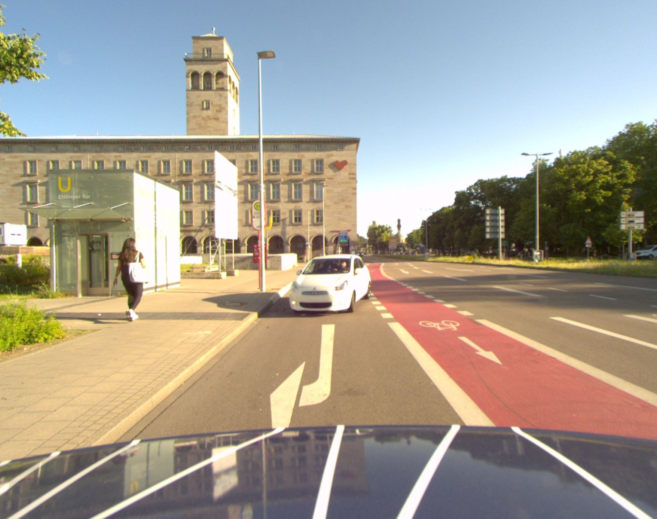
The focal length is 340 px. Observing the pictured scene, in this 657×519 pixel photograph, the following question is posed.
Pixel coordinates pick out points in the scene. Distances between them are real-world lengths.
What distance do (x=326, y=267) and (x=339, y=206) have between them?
46385mm

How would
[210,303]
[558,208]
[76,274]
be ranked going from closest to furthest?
[210,303] < [76,274] < [558,208]

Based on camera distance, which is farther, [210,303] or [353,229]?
[353,229]

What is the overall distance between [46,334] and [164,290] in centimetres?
796

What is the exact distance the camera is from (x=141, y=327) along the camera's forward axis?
24.3 feet

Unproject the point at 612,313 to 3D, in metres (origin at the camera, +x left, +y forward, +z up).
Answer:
(-6.77, 7.88, -1.29)

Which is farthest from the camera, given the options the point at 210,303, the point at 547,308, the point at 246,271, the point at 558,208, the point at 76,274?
the point at 558,208

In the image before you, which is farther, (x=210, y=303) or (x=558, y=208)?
(x=558, y=208)

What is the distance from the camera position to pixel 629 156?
194ft

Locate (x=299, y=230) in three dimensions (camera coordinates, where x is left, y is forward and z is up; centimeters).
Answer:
(471, 5617, 476)

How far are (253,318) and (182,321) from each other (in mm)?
1585

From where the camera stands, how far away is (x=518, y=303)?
9.83 meters

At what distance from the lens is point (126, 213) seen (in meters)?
11.5

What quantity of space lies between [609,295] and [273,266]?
22.2 m

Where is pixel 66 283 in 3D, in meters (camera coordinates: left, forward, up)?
(8.69, 11.67, -0.78)

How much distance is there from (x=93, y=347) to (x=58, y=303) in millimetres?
6812

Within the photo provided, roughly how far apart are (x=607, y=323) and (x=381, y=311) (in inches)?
198

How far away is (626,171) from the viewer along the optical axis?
49745 mm

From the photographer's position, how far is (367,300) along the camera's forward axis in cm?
1115

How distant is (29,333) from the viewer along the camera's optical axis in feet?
19.7

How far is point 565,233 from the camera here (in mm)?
51000

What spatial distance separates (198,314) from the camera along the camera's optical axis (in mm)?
8920

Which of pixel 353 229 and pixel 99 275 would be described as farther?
pixel 353 229
